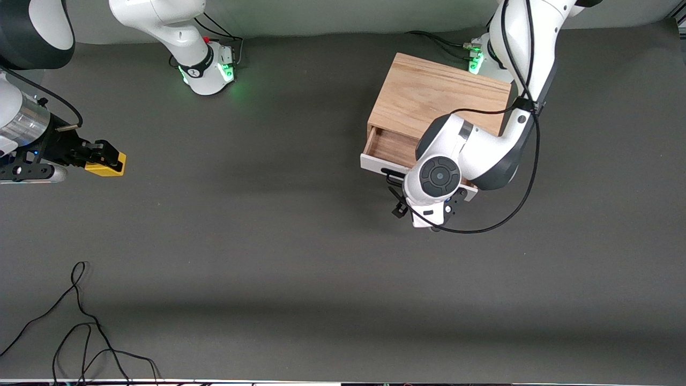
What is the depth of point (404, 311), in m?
0.986
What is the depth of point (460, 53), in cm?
126.9
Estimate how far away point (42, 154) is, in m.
0.593
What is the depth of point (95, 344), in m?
0.985
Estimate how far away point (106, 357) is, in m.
0.972
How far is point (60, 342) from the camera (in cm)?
99.3
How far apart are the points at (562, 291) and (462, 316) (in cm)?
29.0
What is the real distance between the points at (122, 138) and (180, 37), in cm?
43.0
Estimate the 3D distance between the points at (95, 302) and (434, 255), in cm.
100.5
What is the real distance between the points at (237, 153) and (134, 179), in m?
0.349
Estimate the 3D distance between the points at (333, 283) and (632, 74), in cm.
125.8
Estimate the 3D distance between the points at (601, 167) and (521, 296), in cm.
50.3
